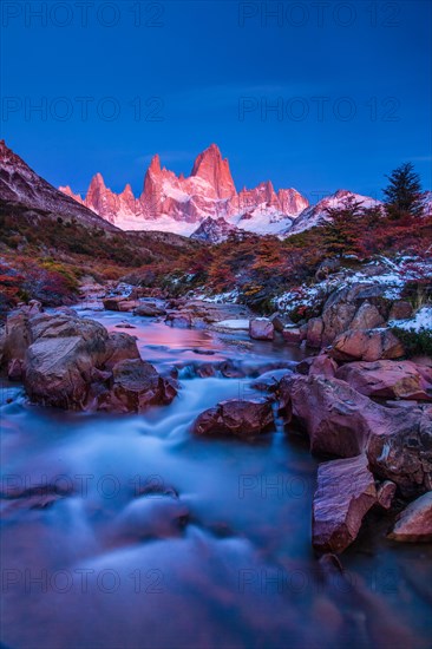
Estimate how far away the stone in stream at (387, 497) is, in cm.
318.6
